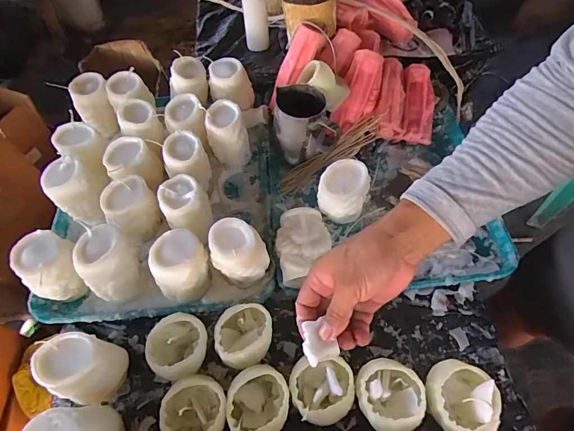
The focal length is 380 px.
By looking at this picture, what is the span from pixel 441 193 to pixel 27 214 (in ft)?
3.52

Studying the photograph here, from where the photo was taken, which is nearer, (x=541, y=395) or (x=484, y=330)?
(x=484, y=330)

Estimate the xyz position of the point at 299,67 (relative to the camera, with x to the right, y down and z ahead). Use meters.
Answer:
(0.022, -0.251, 0.641)

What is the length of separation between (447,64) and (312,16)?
26.8cm

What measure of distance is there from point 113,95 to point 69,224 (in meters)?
0.22

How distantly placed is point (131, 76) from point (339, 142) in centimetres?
37.1

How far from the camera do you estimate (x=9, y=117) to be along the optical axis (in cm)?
134.1

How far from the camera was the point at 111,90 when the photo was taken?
632mm

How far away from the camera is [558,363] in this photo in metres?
1.07

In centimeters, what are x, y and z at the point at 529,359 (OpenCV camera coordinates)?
(70.4, 41.8, 109.4)

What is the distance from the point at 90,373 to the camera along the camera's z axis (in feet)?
1.31

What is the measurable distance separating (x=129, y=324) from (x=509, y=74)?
81.26 inches

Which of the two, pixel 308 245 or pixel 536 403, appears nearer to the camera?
pixel 308 245

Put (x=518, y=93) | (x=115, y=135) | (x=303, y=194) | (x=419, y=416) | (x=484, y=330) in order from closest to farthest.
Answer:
1. (x=518, y=93)
2. (x=419, y=416)
3. (x=484, y=330)
4. (x=303, y=194)
5. (x=115, y=135)

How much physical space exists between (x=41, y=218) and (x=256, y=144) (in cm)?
73.0

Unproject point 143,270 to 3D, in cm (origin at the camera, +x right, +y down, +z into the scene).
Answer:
(-21.4, 8.2, 56.2)

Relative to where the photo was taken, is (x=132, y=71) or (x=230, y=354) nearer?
(x=230, y=354)

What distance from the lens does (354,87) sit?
0.65 m

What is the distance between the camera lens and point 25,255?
46.9 centimetres

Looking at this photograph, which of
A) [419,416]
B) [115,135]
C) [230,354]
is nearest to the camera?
[419,416]

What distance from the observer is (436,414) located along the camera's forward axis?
1.330ft

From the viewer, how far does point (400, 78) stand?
0.68m

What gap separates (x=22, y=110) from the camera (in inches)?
53.67
